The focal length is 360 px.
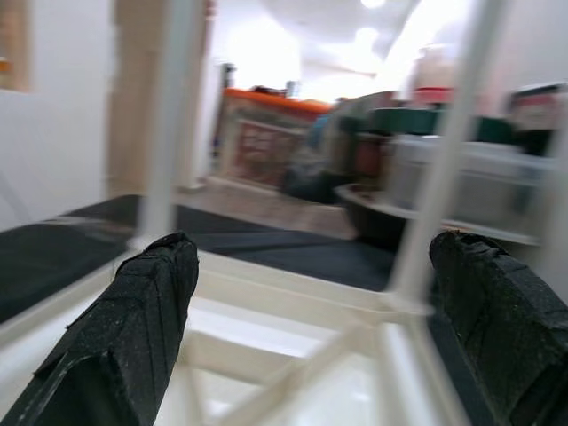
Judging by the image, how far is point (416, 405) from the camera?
0.291 metres

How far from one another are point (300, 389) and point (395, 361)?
0.106 m

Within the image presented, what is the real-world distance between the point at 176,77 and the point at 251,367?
335 millimetres

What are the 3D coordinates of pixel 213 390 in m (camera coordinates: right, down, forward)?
(-0.052, 0.134, 0.269)

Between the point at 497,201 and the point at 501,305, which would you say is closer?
the point at 501,305

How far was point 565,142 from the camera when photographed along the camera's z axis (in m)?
0.723

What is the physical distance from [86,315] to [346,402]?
29.2 centimetres

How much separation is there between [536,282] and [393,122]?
81.8cm

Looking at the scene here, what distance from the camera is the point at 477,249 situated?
0.283 feet

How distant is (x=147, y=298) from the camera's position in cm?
7.1

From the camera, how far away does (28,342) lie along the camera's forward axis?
0.268 meters

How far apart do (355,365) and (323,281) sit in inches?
5.06

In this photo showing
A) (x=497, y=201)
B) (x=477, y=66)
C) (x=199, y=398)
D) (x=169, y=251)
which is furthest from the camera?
(x=497, y=201)

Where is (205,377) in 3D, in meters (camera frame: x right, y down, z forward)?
(-0.060, 0.128, 0.275)

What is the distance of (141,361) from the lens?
0.068 metres

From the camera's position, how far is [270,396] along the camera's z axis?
266mm

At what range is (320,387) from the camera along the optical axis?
31.2 centimetres

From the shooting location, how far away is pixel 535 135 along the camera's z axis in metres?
0.790

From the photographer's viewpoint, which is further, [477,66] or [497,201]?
[497,201]

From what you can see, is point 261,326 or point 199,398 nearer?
point 199,398

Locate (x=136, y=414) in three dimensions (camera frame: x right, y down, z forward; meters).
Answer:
(-0.028, 0.038, 0.067)

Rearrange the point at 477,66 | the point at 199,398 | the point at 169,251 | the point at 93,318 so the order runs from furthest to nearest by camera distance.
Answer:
the point at 477,66 > the point at 199,398 > the point at 169,251 > the point at 93,318
